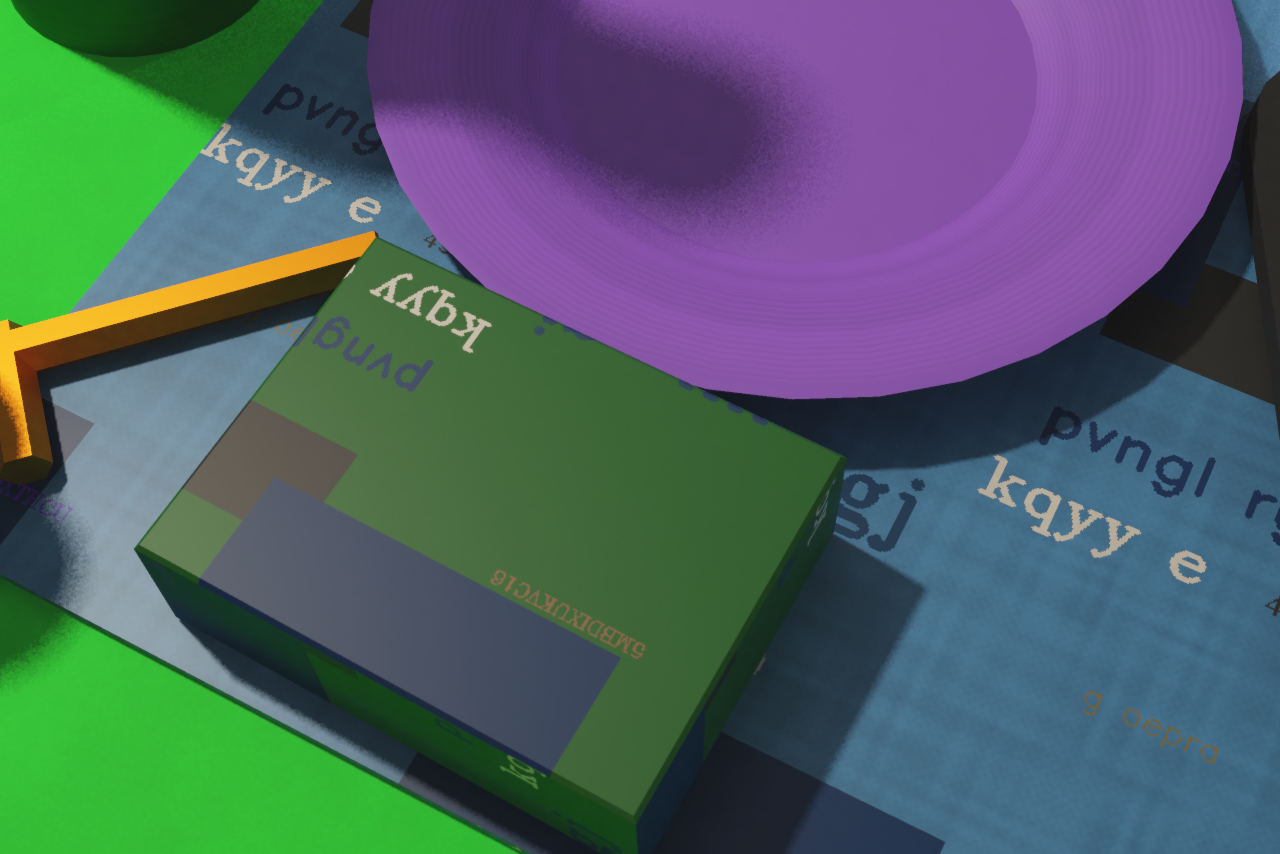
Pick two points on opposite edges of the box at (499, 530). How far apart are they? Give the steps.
True size: about 9.1 cm
Endpoints: (254, 394), (753, 672)
Apparent size = sqrt((753 - 254)^2 + (672 - 394)^2) = 571 px
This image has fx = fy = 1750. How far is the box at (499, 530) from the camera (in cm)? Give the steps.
Depth = focal length * true size / apparent size = 1750 * 9.1 / 571 = 27.9 cm
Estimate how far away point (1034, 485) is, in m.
0.303
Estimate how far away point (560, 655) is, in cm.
25.9
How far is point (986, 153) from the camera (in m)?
0.334
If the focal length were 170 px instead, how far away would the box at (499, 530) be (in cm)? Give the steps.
Depth = focal length * true size / apparent size = 170 * 9.1 / 571 = 2.7 cm
